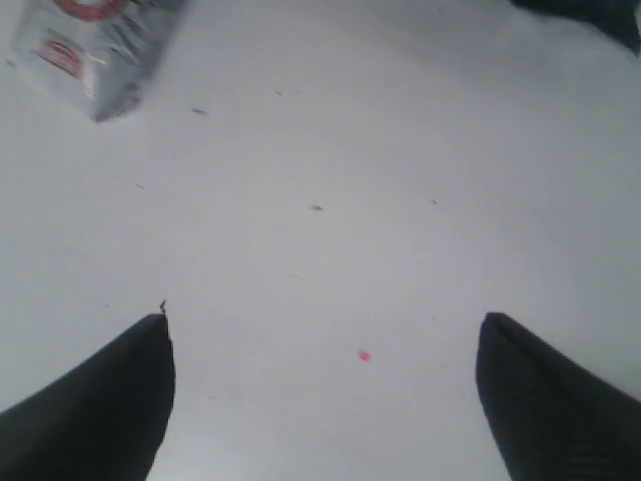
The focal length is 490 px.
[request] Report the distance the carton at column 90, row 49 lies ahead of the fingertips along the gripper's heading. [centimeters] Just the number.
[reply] 12.0
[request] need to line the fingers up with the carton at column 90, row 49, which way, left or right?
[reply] left
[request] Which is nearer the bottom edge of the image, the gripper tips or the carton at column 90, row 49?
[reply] the gripper tips
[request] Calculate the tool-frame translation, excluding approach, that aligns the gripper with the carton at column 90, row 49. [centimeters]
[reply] 9.8 left and 6.5 up
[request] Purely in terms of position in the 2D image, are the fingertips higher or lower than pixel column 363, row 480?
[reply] higher
